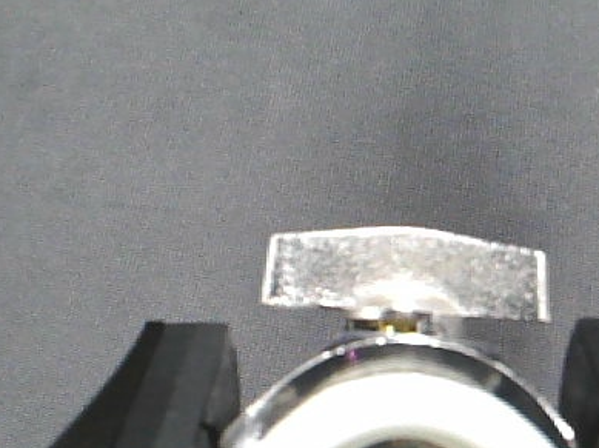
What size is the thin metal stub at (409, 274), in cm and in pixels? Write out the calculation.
Actual span ≈ 5.1 cm
Edge pixels: (265, 274), (545, 274)
Span in pixels = 545 - 265 = 280 px
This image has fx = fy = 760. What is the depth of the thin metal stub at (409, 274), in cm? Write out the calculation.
Depth = focal length × actual span / span in pixels = 760 × 5.1 / 280 = 13.8 cm
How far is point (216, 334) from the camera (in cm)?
10.8
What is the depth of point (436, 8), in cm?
49.4
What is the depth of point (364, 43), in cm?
48.1
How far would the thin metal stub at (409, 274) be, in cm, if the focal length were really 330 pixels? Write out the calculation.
Depth = focal length × actual span / span in pixels = 330 × 5.1 / 280 = 6.0 cm
